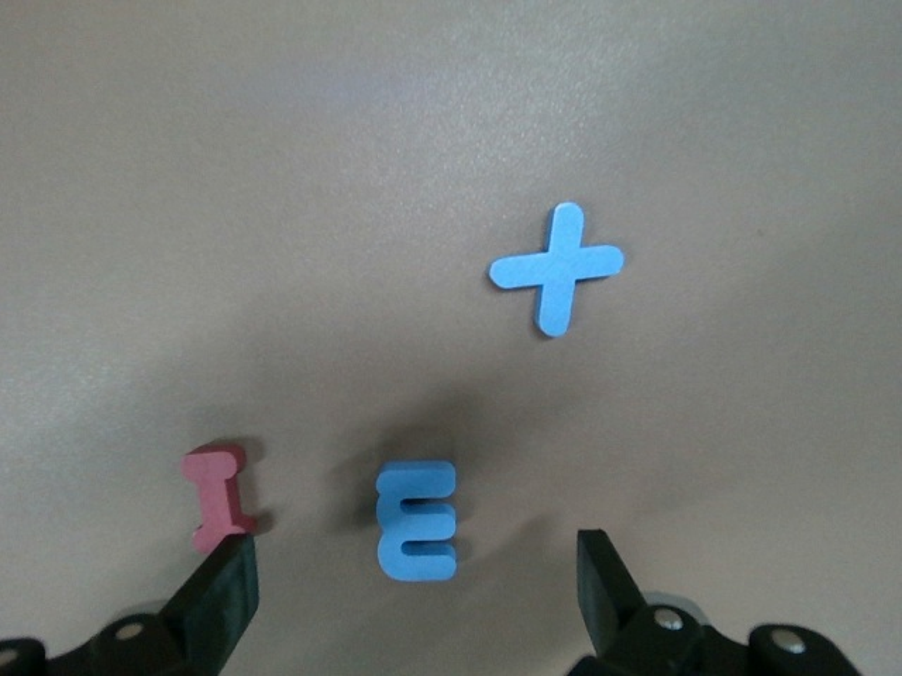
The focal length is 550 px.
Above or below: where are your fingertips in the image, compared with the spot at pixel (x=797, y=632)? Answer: above
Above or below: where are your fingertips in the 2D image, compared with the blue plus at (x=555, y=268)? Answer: below
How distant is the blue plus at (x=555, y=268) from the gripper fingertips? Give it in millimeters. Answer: 90
